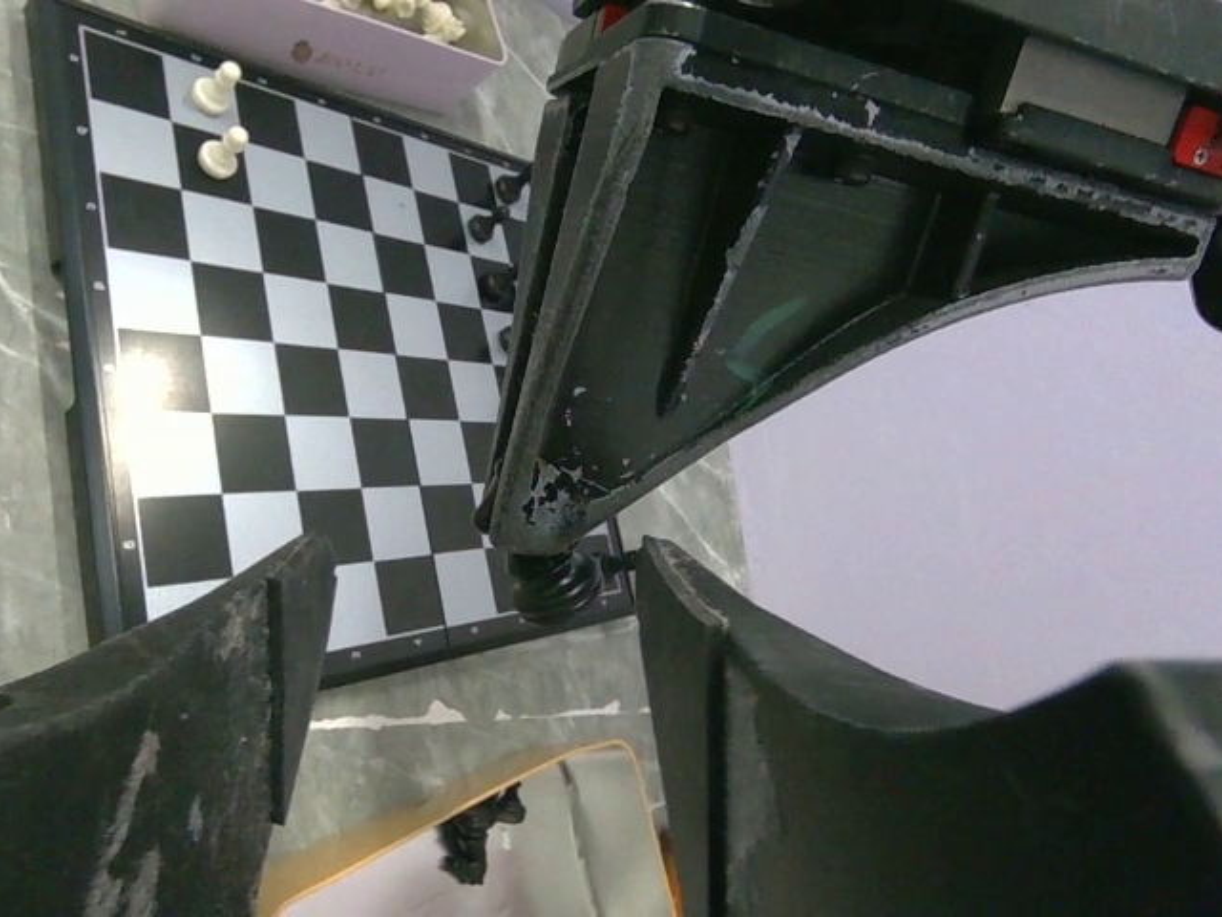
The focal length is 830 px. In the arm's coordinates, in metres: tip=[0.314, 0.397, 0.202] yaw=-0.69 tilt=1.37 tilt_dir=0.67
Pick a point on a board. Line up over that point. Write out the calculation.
Board: at (287, 354)
Spot straight below the gripper: (481, 558)
Offset right in the image ≈ 0.047 m, ignoring height (the point only appears left of the landing spot because of the viewpoint)
Offset up in the image ≈ 0.135 m
Image right, in the arm's axes = (cos(yaw), sin(yaw)) = (cos(-0.69), sin(-0.69)) = (0.771, -0.637)
Image up, in the arm's axes = (-sin(yaw), cos(yaw)) = (0.637, 0.771)
Move = offset right × image right + offset up × image up = 0.047 × (0.771, -0.637) + 0.135 × (0.637, 0.771) = (0.122, 0.074) m
Goal = tip + move = (0.314, 0.397) + (0.122, 0.074) = (0.436, 0.471) m
Distance to move = √(0.122² + 0.074²) = 0.143 m
Lined up before the move (within 0.02 m)? 0.143 ≥ 0.02, so no
